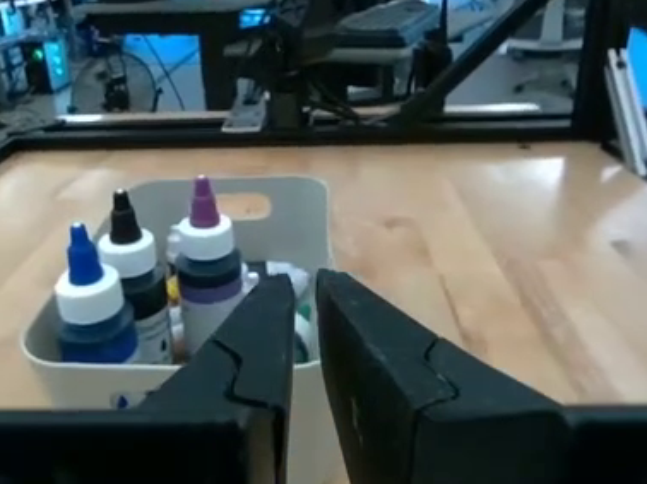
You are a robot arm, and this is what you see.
**Question:** Would you say the white cap at 89,303 is less than 11 centimeters from the gripper's fingertips? Write 1 for yes and 0 for no.
**Answer:** 0

